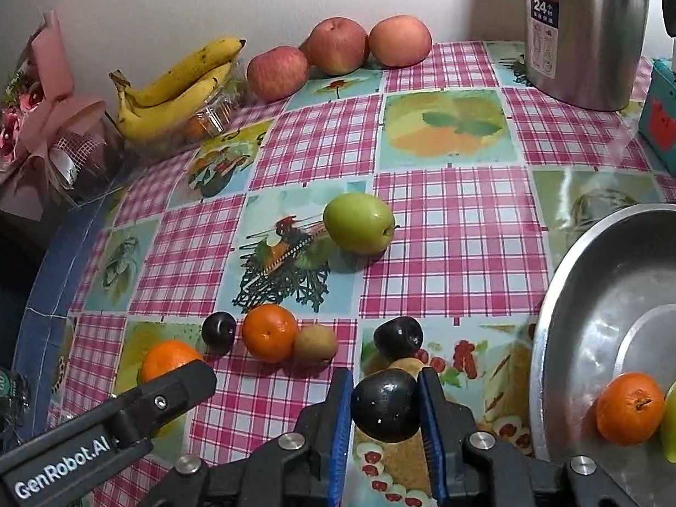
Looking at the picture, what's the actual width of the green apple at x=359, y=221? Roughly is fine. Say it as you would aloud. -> Five centimetres.
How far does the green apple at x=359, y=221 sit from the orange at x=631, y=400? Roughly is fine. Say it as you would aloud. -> Eighteen centimetres.
